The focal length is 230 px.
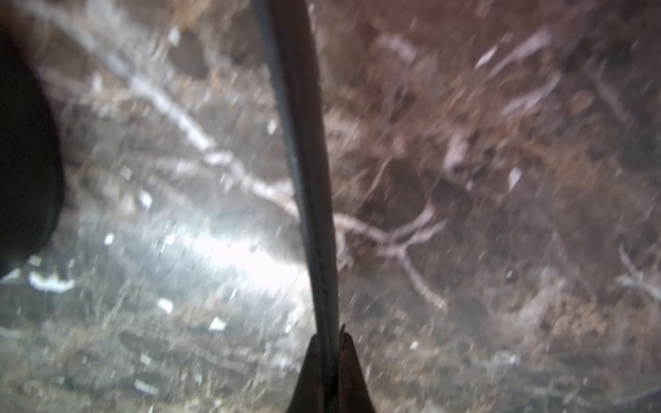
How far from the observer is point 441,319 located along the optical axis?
0.418ft

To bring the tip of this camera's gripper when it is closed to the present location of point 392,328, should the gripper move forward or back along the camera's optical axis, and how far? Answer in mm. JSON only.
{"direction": "forward", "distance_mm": 34}

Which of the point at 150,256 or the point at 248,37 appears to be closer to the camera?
the point at 248,37

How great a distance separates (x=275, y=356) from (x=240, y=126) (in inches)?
4.62

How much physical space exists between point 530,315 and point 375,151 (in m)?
0.122

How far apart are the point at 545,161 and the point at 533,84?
32 millimetres

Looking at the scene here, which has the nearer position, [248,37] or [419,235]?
[248,37]

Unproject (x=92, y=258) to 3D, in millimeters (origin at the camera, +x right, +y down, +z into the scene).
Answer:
(-117, 22, 115)

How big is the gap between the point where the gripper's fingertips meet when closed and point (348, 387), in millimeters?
30

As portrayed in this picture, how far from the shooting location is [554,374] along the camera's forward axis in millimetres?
140

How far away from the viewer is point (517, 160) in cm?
10.3

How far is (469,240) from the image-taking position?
4.49 inches

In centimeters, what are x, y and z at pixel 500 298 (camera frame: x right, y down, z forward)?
(9.3, 4.3, 12.4)

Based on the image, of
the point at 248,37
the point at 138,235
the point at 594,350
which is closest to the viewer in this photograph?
the point at 248,37

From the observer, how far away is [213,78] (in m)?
0.093

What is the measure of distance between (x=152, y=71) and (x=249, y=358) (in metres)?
0.140

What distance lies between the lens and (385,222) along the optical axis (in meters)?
0.111

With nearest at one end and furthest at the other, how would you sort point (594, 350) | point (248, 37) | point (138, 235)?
point (248, 37) → point (138, 235) → point (594, 350)

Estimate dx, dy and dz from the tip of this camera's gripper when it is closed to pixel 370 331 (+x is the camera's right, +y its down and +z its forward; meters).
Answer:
(0.023, 0.012, 0.034)

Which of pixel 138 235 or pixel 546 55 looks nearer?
pixel 546 55

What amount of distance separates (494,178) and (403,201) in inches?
1.64

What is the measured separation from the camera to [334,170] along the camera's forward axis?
0.341 ft

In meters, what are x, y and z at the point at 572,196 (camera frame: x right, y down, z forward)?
(0.115, -0.007, 0.108)

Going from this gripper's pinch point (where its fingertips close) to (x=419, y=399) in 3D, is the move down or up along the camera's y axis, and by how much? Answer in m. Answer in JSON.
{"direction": "down", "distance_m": 0.059}

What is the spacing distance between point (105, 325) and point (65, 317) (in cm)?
2.1

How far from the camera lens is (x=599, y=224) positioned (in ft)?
0.368

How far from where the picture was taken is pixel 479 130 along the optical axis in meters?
0.099
